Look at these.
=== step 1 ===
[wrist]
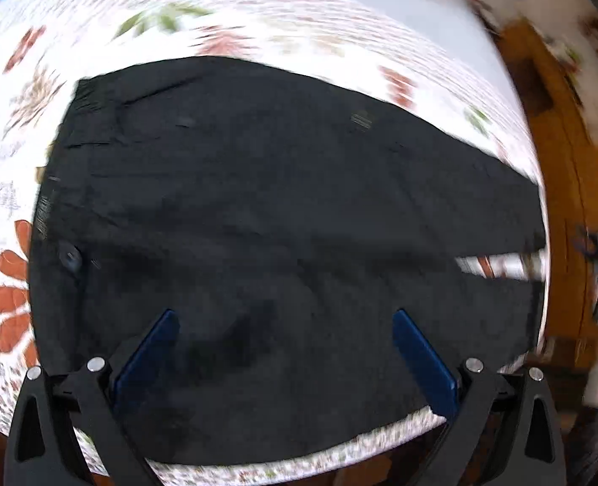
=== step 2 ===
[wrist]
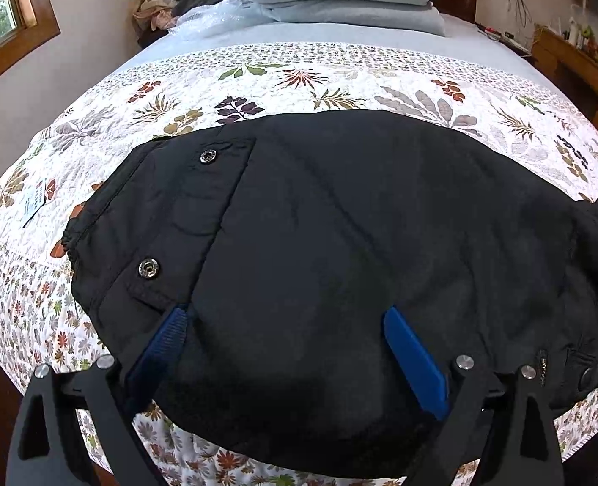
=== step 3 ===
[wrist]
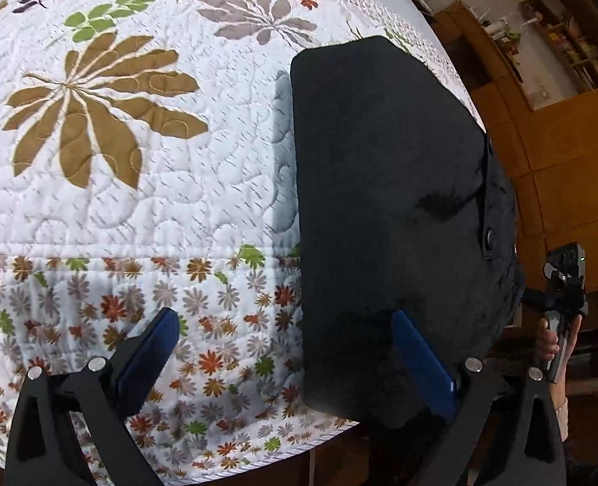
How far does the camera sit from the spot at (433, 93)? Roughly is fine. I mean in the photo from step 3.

~135 mm

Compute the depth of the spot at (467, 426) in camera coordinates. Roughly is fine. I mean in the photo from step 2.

~44 mm

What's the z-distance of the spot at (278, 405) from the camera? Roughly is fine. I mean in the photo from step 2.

~105 mm

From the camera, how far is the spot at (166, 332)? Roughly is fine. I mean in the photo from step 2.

~91 mm

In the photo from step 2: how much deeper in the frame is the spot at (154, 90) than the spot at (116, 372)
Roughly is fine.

~327 mm

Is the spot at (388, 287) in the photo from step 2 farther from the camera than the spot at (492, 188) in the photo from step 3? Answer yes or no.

No

